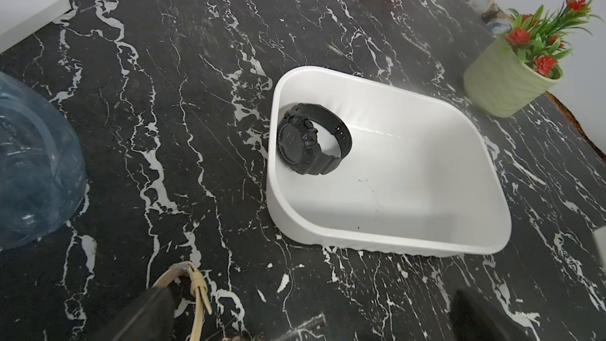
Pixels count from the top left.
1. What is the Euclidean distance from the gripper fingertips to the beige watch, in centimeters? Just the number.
16.8
